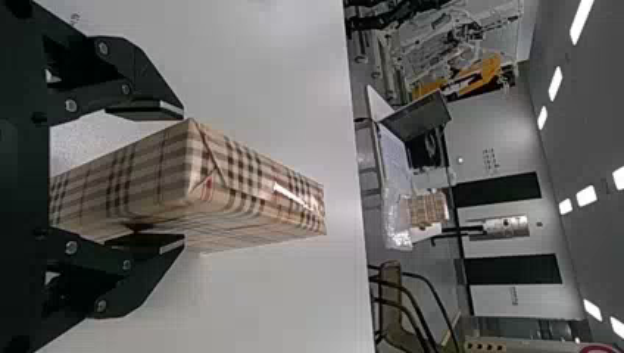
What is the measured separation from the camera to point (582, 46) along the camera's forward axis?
16.019 ft

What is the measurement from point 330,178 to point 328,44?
0.852ft

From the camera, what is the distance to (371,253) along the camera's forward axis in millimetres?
2948

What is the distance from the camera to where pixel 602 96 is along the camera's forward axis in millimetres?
4570

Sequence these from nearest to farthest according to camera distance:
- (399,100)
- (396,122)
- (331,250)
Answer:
(331,250)
(396,122)
(399,100)

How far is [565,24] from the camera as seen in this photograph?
5327 mm

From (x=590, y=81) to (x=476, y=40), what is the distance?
2467 millimetres

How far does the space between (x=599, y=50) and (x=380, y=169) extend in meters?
5.228

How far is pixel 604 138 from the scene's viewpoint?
15.776 ft

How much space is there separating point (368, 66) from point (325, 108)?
3642 mm

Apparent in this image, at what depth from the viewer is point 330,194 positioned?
469mm

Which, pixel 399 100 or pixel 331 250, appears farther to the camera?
pixel 399 100

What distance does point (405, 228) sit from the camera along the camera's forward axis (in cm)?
115.4

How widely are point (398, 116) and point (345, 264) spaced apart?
2.717 feet

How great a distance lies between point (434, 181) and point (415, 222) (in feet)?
1.219

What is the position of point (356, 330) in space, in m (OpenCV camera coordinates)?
(0.058, 0.225, 0.460)

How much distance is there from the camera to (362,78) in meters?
3.642

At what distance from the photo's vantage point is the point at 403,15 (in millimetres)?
3159

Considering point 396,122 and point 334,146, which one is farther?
point 396,122

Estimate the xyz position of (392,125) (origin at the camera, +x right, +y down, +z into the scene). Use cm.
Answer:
(28.9, -19.0, 122.9)

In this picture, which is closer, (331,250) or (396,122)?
(331,250)

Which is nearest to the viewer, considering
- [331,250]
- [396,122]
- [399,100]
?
[331,250]

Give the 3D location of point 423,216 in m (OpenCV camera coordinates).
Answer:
(0.396, 0.157, 1.193)
